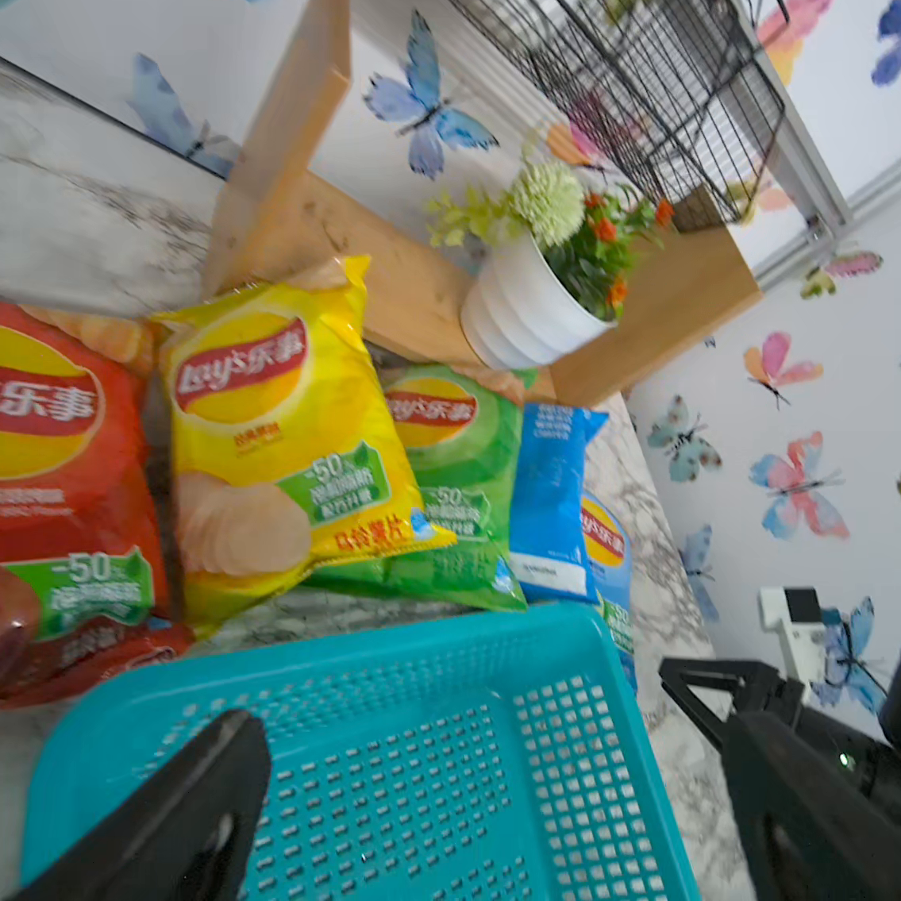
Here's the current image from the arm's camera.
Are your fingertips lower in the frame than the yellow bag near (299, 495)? yes
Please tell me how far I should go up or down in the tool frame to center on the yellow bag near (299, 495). down: 7.5cm
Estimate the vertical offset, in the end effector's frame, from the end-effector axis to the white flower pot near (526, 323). down: 4.4cm
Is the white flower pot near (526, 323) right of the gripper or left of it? right
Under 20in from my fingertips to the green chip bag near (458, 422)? yes
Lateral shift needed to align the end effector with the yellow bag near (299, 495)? left: 10.8cm
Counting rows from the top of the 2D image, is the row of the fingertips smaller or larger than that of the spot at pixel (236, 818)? smaller
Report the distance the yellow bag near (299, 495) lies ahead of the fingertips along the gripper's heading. 18.9cm
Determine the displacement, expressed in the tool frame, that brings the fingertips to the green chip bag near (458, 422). left: 2.7cm, down: 8.7cm, forward: 30.0cm
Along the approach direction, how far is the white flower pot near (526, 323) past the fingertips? 40.0cm
